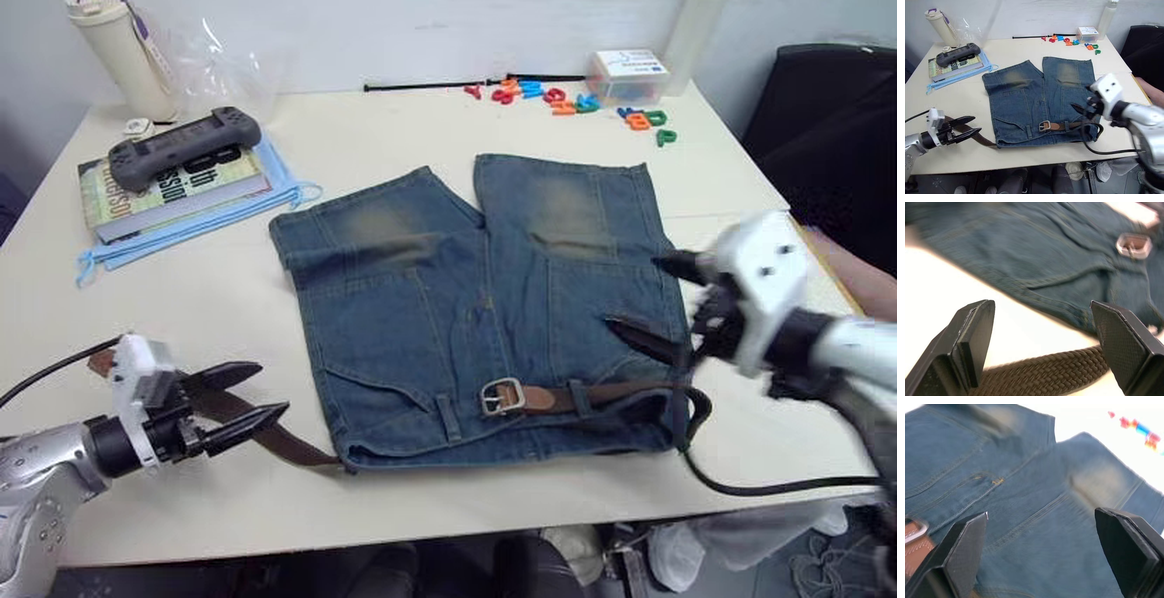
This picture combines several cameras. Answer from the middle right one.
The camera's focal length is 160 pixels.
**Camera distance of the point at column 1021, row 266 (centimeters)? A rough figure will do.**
18 cm.

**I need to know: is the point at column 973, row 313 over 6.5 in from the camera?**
No

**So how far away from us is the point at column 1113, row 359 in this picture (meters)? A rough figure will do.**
That's 0.07 m.

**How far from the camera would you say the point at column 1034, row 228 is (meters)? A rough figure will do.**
0.24 m, roughly.

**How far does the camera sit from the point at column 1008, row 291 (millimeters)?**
Looks like 163 mm.

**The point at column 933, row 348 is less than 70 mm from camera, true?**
Yes

